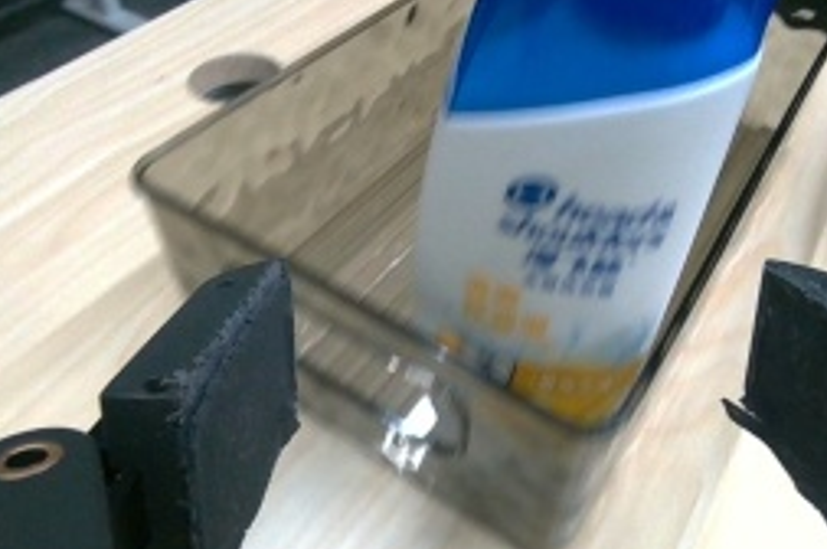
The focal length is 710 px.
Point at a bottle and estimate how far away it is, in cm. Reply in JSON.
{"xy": [606, 63], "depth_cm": 11.4}
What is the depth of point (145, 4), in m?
1.817
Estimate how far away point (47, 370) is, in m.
0.246
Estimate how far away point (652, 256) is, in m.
0.141
